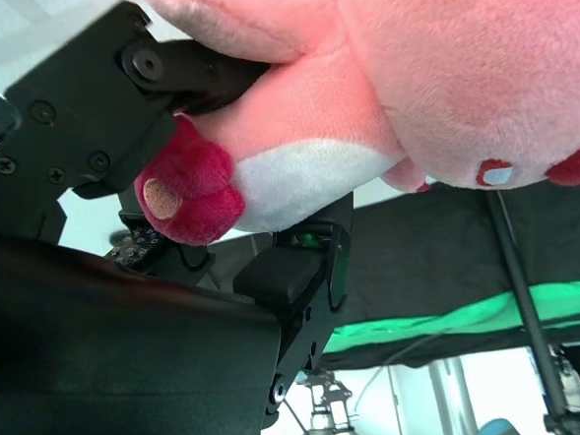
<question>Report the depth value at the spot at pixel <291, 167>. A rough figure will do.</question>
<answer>about 9 cm</answer>
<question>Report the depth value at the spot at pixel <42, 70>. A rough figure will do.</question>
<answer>about 6 cm</answer>
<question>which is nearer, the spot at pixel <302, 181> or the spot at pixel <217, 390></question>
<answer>the spot at pixel <217, 390></answer>
